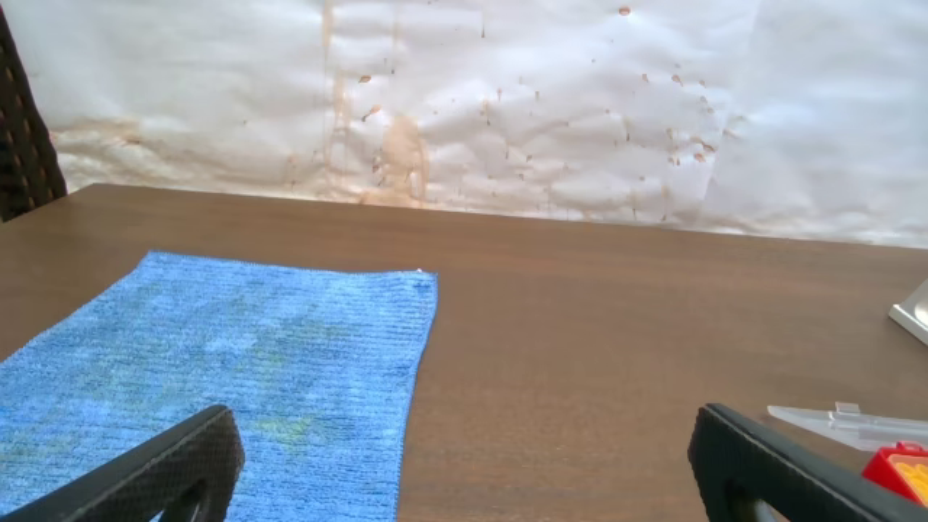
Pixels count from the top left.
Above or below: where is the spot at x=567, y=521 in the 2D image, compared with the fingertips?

below

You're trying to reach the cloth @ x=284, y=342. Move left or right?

left

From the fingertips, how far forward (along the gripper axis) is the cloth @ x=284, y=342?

22.6 centimetres

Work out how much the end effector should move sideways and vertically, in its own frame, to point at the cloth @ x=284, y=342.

15.1 centimetres to the left, 15.0 centimetres down

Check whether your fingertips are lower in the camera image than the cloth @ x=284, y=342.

yes

